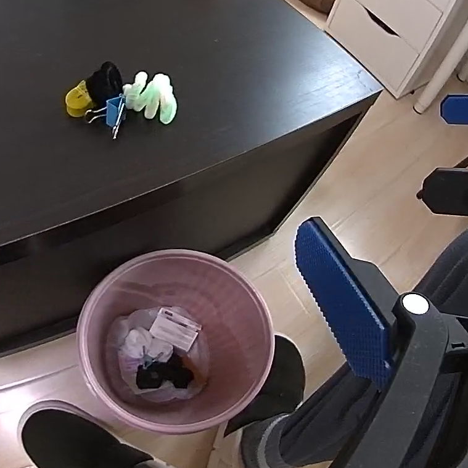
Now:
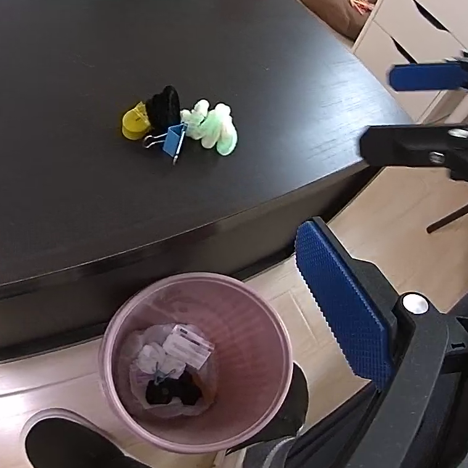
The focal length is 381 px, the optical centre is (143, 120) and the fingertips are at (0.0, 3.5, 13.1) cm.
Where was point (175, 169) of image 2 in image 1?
[120, 140]
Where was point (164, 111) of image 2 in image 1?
[104, 87]
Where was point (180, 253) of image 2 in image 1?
[141, 226]
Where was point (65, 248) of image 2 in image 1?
[13, 223]
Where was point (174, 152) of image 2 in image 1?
[114, 124]
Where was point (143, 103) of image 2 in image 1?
[84, 81]
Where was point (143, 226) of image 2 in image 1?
[88, 197]
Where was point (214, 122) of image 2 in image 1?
[152, 92]
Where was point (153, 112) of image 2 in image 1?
[94, 88]
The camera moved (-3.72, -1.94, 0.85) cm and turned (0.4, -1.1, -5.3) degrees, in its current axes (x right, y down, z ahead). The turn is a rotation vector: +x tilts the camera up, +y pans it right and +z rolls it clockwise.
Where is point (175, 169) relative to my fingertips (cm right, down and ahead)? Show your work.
Match in image 1: (120, 140)
Lens distortion: small
Without the rotation = (120, 140) rotated by (-0.4, 1.1, 5.3) degrees = (125, 141)
Shift in x = 125 - 175 = -50 px
Pixels from centre = 125 - 143 = -18 px
Depth = (focal length * move right - pixels from centre * move ahead) / shift = (381 * (-3.72) - (-18) * 0.85) / (-50) = (-1417.32 - (-15.3)) / (-50) = -1402.02 / (-50) = 28.0 cm
Right of the camera = (x - centre x) * depth / focal length = (175 - 143) * 28.0 / 381 = 2.4 cm
Down from the camera = (y - centre y) * depth / focal length = (169 - 120) * 28.0 / 381 = 3.6 cm
Offset = (right, down, depth) - fingertips = (2.4, 3.6, 28.0) - (0.0, 3.5, 13.1) = (2.4, 0.1, 14.9) cm
Would the fingertips close on that exact spot? no
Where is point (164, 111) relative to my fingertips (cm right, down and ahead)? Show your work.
Match in image 1: (104, 87)
Lens distortion: small
Without the rotation = (104, 87) rotated by (-0.4, 1.1, 5.3) degrees = (114, 87)
Shift in x = 114 - 164 = -50 px
Pixels from centre = 114 - 143 = -29 px
Depth = (focal length * move right - pixels from centre * move ahead) / shift = (381 * (-3.72) - (-29) * 0.85) / (-50) = (-1417.32 - (-24.65)) / (-50) = -1392.67 / (-50) = 27.9 cm
Right of the camera = (x - centre x) * depth / focal length = (164 - 143) * 27.9 / 381 = 1.5 cm
Down from the camera = (y - centre y) * depth / focal length = (111 - 120) * 27.9 / 381 = -0.7 cm
Offset = (right, down, depth) - fingertips = (1.5, -0.7, 27.9) - (0.0, 3.5, 13.1) = (1.5, -4.2, 14.8) cm
Would the fingertips close on that exact spot? no
